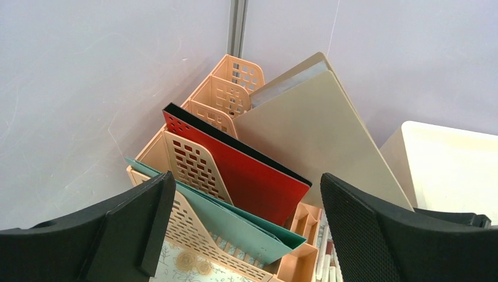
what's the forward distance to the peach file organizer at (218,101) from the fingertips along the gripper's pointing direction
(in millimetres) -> Around 330 mm.
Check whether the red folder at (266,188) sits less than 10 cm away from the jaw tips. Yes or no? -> No.
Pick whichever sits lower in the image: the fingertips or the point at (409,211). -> The point at (409,211).
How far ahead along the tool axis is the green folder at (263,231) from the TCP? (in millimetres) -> Around 46 mm.
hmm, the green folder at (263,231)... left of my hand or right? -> Right.
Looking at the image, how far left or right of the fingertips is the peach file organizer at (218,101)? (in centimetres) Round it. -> Left: 6 cm.
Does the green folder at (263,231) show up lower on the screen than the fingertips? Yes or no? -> Yes.
